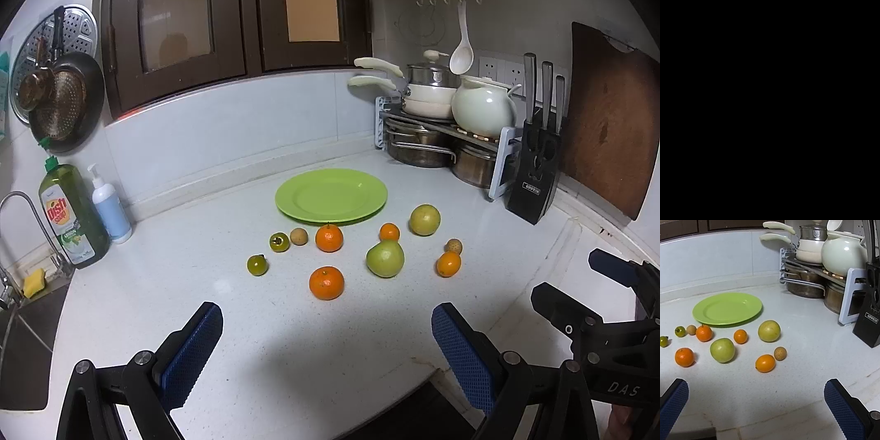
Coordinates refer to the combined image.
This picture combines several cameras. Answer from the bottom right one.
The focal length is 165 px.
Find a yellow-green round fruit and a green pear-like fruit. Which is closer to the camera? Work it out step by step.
Yellow-green round fruit: at (769, 331), depth ~ 36.2 cm
Green pear-like fruit: at (722, 350), depth ~ 31.0 cm
Compare the depths: 31.0 < 36.2
Closer to the camera: green pear-like fruit
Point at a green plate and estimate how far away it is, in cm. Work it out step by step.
Location: (727, 308)
Opposite edges: (692, 311), (763, 307)
Size in pixels = sqrt((763 - 692)**2 + (311 - 307)**2) = 71 px
Physical size ~ 22.4 cm
Depth = focal length * physical size / size in pixels = 165 * 22.4 / 71 = 52.1 cm
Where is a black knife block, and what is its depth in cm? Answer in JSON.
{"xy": [879, 312], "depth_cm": 31.3}
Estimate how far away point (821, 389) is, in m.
0.268
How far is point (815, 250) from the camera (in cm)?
50.3
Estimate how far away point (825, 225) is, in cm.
48.9
